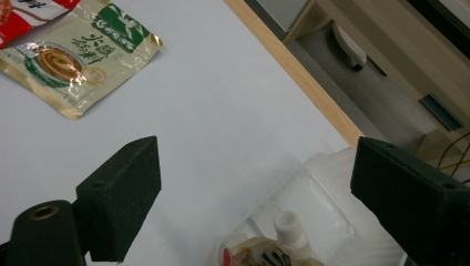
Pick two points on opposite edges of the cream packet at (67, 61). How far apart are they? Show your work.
Real span ~ 17.3 cm
Edges: (31, 90), (128, 14)
Span in pixels = sqrt((128 - 31)**2 + (90 - 14)**2) = 123 px
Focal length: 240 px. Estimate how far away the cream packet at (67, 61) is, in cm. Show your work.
Depth = focal length * real span / span in pixels = 240 * 17.3 / 123 = 33.8 cm
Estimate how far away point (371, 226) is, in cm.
34.6
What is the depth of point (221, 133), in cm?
36.0
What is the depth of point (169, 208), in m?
0.283
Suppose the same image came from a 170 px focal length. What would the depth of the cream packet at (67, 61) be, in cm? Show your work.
Depth = focal length * real span / span in pixels = 170 * 17.3 / 123 = 23.9 cm
